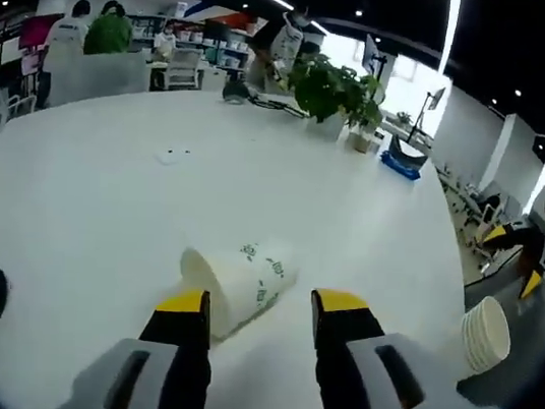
1. How far does the wide white table located at (x=81, y=181) lie from the point of view of this shot, in centimeters?
22.6 cm
2. Work out how far the wide white table located at (x=81, y=181) is from the spot at (x=376, y=33). I need it in centimeters.
570.8 cm
3. How far off is the spot at (x=338, y=85) from whoever took this picture, in centimeters?
58.0 cm
